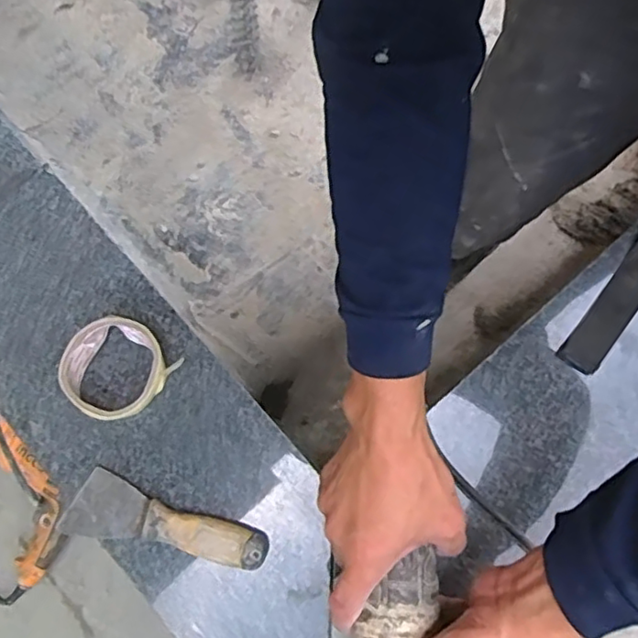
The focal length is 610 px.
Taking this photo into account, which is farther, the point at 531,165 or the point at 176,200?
the point at 176,200

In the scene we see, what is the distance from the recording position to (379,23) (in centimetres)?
32.2

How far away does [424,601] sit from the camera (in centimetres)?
42.5

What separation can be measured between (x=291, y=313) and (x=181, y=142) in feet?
1.400

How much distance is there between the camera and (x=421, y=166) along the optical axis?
0.363 metres

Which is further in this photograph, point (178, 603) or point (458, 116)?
point (178, 603)

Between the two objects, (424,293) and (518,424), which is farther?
(518,424)

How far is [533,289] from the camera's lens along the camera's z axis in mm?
1134

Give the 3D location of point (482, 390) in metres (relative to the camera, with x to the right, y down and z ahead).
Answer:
(0.137, 0.061, 0.519)

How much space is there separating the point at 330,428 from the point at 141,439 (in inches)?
23.87

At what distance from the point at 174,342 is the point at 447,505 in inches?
10.67

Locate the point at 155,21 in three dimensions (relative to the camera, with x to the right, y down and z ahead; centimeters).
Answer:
(-35.0, -63.3, 130.3)

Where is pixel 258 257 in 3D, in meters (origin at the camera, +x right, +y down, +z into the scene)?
(-0.117, -0.119, 1.175)

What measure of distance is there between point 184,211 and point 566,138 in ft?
2.631

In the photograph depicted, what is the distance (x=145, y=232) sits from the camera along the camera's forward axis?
46.78 inches

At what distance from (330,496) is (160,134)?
100.8cm

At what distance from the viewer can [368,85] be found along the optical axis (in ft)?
1.111

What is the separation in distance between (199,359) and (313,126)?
2.581ft

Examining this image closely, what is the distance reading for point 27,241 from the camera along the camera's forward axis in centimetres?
56.3

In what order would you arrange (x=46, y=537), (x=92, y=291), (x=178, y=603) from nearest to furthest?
1. (x=178, y=603)
2. (x=92, y=291)
3. (x=46, y=537)

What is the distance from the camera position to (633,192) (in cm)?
114.3

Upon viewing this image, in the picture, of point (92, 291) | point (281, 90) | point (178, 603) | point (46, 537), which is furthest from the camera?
point (281, 90)

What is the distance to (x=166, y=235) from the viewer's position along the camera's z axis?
1.190m
